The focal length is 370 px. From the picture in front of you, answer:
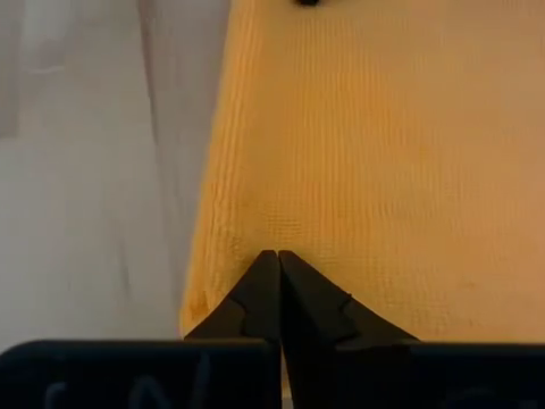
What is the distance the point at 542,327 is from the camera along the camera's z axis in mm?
124

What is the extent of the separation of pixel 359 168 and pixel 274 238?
41 millimetres

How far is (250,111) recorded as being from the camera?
134mm

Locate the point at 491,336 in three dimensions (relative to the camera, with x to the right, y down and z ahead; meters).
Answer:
(0.069, 0.042, 0.120)

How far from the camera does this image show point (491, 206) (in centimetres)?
13.6

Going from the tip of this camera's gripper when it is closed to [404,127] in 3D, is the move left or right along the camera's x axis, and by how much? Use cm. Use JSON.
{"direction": "right", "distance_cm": 4.6}

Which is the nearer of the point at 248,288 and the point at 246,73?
the point at 248,288

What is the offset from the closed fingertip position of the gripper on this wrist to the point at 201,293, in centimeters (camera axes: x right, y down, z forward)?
(-2.5, 0.7, 0.1)

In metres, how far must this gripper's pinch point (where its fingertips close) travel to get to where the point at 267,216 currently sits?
0.02

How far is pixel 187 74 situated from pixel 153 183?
0.164ft

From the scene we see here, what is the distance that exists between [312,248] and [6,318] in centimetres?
9.5

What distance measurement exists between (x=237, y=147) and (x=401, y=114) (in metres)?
0.06

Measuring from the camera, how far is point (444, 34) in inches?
6.27

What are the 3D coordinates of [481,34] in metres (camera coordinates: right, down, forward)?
(0.089, -0.072, 0.162)

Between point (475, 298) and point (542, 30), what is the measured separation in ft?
0.41

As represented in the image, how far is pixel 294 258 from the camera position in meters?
0.10

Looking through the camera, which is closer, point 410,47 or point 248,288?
point 248,288

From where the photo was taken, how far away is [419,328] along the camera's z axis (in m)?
0.12

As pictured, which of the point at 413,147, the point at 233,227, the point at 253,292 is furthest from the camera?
the point at 413,147

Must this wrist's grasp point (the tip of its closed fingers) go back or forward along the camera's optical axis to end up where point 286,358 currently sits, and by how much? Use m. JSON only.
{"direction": "back", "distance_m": 0.022}

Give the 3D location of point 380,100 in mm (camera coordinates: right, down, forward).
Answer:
(41, -40, 144)

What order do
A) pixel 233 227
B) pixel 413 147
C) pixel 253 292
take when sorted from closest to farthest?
pixel 253 292
pixel 233 227
pixel 413 147

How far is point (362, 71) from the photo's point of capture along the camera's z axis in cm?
14.8

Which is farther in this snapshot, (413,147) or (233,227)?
(413,147)

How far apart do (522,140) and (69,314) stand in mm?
172

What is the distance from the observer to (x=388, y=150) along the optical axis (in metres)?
0.14

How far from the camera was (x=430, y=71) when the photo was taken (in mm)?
152
